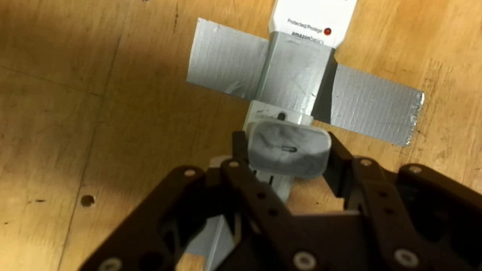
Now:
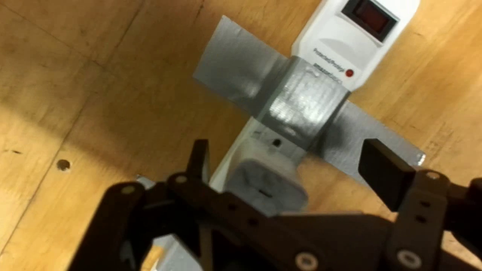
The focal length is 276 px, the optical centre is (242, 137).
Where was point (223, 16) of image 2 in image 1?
[199, 18]
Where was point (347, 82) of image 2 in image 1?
[328, 40]
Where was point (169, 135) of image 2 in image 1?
[179, 143]
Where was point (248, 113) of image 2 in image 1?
[247, 99]
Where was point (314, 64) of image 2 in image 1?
[293, 33]
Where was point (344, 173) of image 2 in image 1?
[355, 132]
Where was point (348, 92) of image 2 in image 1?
[332, 49]
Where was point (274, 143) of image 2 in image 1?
[279, 117]
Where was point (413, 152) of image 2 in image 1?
[412, 94]
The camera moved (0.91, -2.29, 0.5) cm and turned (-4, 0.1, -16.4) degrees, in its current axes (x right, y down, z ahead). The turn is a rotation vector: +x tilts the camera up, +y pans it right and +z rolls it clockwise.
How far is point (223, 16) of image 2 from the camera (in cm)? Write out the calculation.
Same point in image 1: (199, 18)
Lens distortion: small
Without the rotation = (199, 18) rotated by (4, -0.1, 16.4) degrees = (236, -13)
Shift in y = -13 - 16 = -29 px
Pixels from centre = -13 - 137 = -150 px
Depth = (focal length · move down - pixels from centre · move ahead) / shift = (276 · (-2.29) - (-150) · 0.5) / (-29) = (-632.04 - (-75)) / (-29) = -557.04 / (-29) = 19.2 cm
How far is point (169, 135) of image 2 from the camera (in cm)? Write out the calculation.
Same point in image 1: (179, 143)
Lens distortion: small
Without the rotation = (179, 143) rotated by (4, -0.1, 16.4) degrees = (182, 106)
Shift in y = 106 - 135 = -29 px
Pixels from centre = 106 - 137 = -31 px
Depth = (focal length · move down - pixels from centre · move ahead) / shift = (276 · (-2.29) - (-31) · 0.5) / (-29) = (-632.04 - (-15.5)) / (-29) = -616.54 / (-29) = 21.3 cm
